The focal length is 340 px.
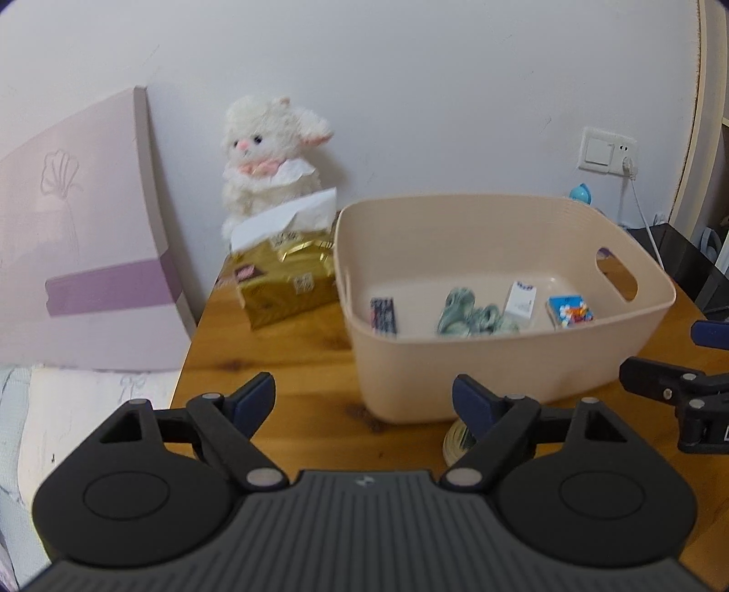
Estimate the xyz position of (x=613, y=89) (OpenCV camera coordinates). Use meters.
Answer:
(0.501, -0.420, 0.452)

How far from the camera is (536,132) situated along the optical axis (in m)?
0.521

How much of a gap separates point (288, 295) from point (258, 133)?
0.738 ft

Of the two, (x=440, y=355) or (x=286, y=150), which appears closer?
(x=440, y=355)

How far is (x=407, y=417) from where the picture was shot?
0.857ft

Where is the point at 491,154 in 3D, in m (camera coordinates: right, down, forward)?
(0.228, -0.259, 0.550)

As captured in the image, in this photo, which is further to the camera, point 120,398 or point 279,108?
point 120,398

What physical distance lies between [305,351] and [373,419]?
10.7 centimetres

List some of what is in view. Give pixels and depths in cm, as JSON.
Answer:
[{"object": "gold tissue pack", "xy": [287, 282], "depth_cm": 35.7}, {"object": "blue cartoon box", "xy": [570, 310], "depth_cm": 34.0}, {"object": "white box", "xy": [521, 303], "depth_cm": 36.5}, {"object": "dark small box", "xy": [383, 316], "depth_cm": 35.0}, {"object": "pink-purple gift box", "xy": [86, 254], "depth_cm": 47.5}, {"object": "beige plastic basket", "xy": [431, 373], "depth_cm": 21.4}]

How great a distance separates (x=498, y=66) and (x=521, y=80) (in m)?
0.050

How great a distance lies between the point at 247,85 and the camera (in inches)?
17.31

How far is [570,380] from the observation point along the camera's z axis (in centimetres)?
24.6

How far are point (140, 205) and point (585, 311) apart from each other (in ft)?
2.153

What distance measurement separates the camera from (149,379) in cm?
61.4

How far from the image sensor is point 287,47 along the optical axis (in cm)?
40.8

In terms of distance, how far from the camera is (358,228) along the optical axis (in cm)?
34.9

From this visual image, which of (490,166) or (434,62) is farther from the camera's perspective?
(490,166)

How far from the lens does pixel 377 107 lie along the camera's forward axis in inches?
19.23
